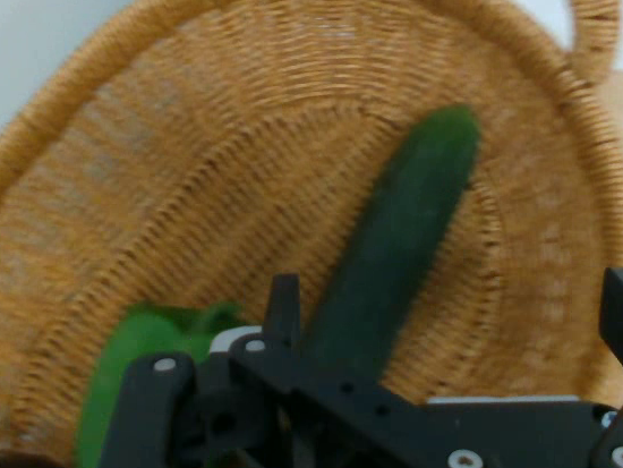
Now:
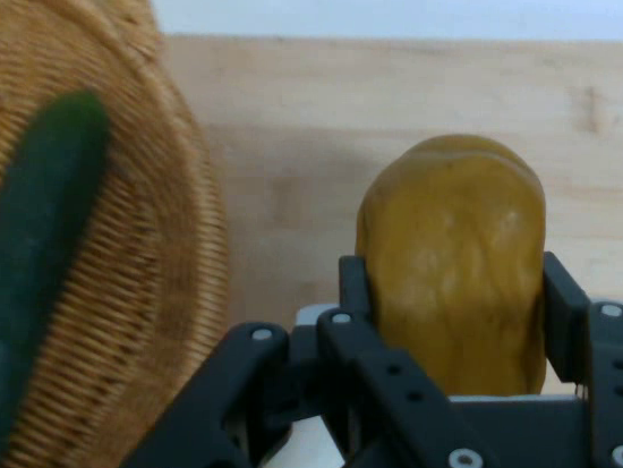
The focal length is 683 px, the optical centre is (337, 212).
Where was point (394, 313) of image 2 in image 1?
out of view
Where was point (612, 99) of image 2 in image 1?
out of view
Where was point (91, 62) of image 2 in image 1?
[466, 79]
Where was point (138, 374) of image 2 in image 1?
[474, 382]
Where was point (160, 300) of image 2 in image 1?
[500, 314]
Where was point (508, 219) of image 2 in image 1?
out of view
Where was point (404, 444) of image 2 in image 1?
on the gripper
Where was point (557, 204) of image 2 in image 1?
out of view
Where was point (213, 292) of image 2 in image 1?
out of view
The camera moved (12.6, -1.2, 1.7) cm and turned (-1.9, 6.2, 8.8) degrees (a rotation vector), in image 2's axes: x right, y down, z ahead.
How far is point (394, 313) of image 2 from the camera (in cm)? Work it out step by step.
Same point in image 1: out of view, so can't triangulate
Depth by eye ≈ 16.8 cm
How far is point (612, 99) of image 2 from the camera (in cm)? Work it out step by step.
Same point in image 1: out of view, so can't triangulate
Depth by eye ≈ 31.9 cm
